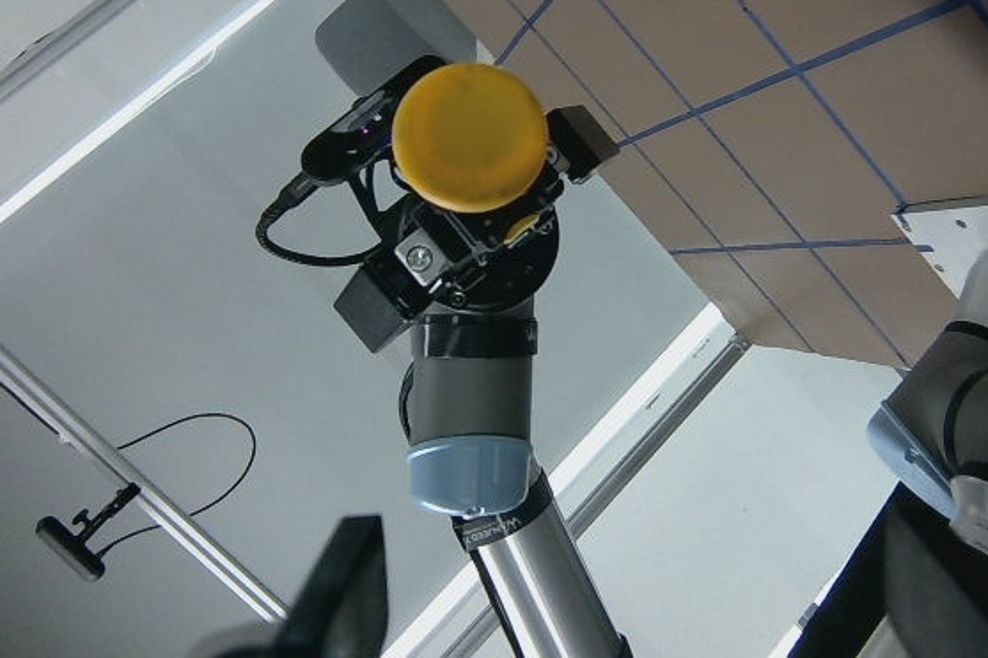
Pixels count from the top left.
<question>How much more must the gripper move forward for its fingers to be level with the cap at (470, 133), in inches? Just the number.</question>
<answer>5.0</answer>
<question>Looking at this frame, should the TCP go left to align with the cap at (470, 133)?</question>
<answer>Yep</answer>
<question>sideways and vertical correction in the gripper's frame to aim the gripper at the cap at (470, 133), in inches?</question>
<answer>1.8 left / 3.0 up</answer>
